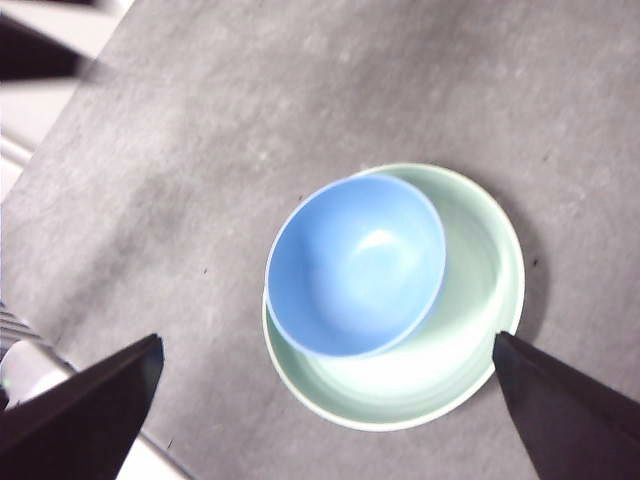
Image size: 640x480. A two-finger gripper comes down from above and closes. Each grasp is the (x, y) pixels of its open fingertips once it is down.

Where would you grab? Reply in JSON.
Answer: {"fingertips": [[294, 354], [358, 276]]}

